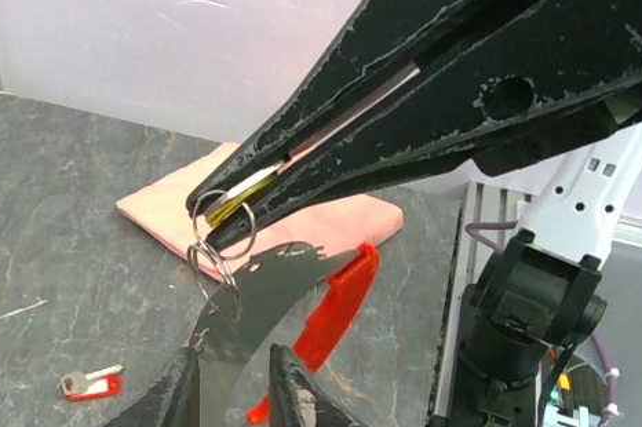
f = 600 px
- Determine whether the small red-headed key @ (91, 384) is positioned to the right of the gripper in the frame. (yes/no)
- no
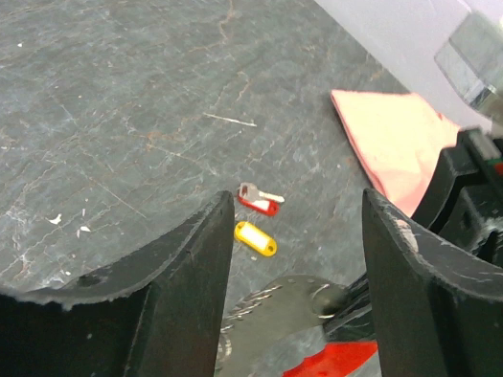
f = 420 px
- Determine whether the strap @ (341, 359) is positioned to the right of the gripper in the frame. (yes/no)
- yes
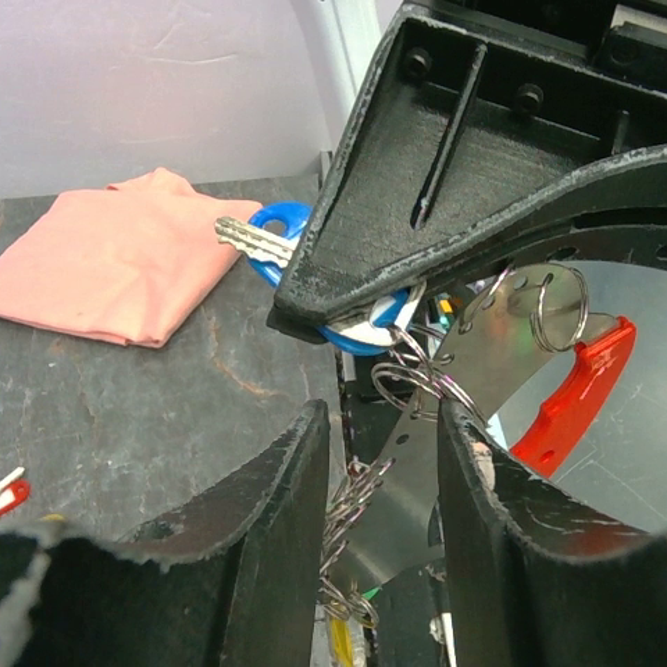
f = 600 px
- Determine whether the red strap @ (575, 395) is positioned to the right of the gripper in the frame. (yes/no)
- yes
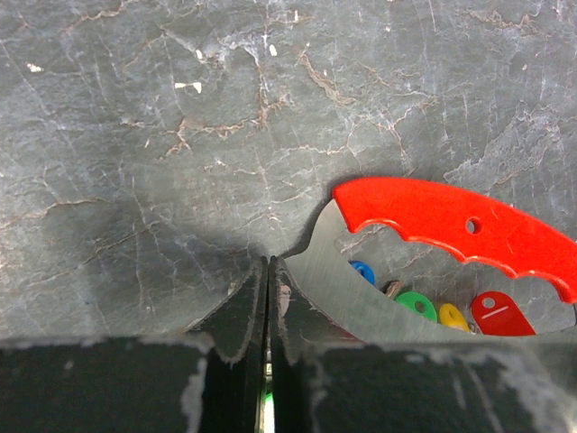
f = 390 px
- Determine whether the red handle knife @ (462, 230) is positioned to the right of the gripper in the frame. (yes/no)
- yes
